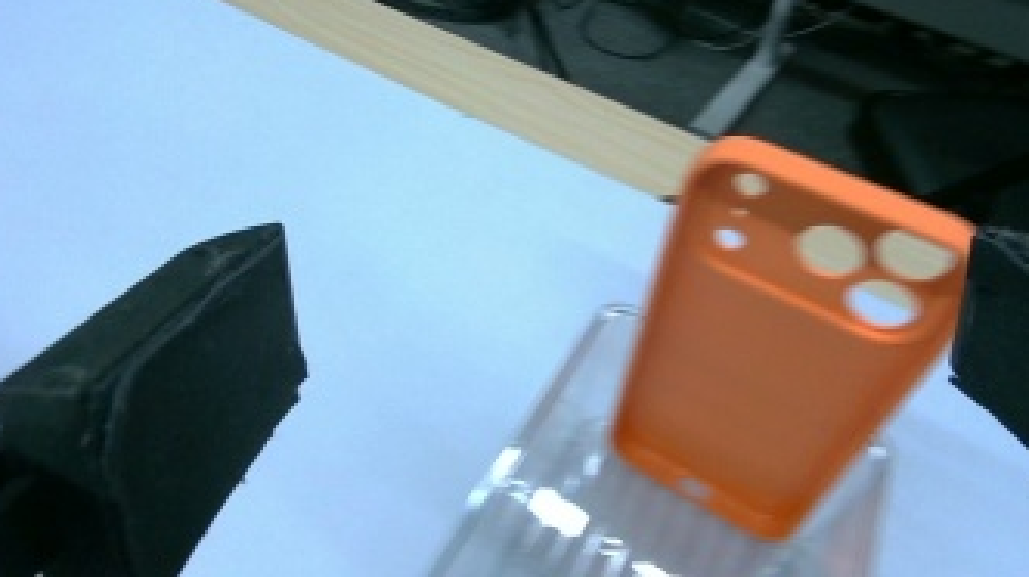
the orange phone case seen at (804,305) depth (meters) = 0.189
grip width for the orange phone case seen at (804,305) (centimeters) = 7.6
